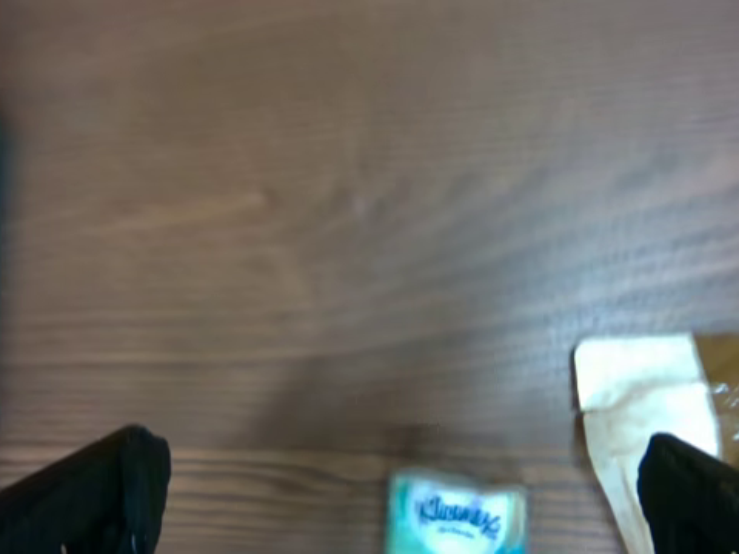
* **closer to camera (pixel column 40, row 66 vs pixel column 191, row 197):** pixel column 191, row 197
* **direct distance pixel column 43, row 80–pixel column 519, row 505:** 330 millimeters
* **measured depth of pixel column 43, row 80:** 292 millimeters
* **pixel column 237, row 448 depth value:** 228 millimeters
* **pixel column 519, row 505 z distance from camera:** 188 millimeters
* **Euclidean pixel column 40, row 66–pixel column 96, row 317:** 154 millimeters
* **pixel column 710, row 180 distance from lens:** 199 millimeters
